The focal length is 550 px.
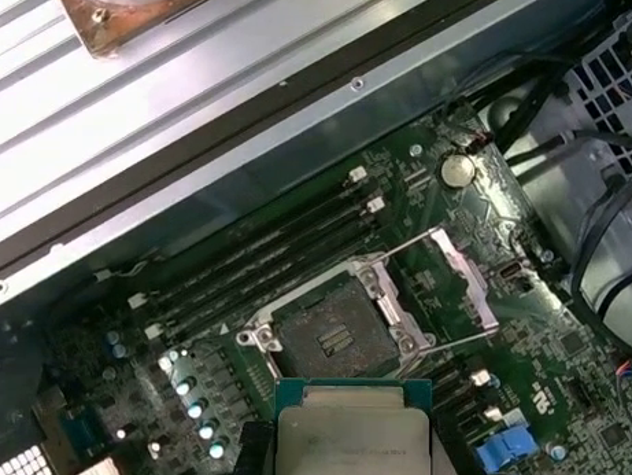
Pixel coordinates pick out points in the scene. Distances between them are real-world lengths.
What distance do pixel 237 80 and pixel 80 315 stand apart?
0.18 m

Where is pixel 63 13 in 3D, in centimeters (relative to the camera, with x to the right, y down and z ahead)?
(-16.8, -15.0, 35.9)

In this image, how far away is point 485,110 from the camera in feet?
1.14

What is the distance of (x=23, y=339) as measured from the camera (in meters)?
0.28

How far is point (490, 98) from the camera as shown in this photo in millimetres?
345

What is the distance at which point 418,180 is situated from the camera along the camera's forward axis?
32.9cm

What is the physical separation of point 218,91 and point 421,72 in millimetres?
184

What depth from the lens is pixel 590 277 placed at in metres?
0.34

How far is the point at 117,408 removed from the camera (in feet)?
1.07

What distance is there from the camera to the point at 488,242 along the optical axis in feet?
1.07

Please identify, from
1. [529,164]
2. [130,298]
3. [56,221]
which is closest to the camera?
[56,221]

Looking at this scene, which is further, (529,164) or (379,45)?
(529,164)

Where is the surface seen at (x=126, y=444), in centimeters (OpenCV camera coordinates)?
(-11.1, 12.1, 32.1)

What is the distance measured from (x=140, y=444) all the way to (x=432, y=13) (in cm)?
28.2

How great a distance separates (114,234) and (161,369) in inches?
6.58

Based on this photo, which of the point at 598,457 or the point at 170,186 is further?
the point at 598,457

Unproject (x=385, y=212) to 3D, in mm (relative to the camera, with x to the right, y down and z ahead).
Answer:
(42, -15, 327)

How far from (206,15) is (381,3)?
11.6 centimetres

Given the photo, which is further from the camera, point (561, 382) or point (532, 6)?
point (561, 382)

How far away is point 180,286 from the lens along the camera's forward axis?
32.7 cm

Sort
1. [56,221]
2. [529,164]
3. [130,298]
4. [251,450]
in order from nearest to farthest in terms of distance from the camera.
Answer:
[251,450]
[56,221]
[130,298]
[529,164]

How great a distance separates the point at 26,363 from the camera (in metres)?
0.27

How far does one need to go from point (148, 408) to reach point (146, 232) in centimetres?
12.4
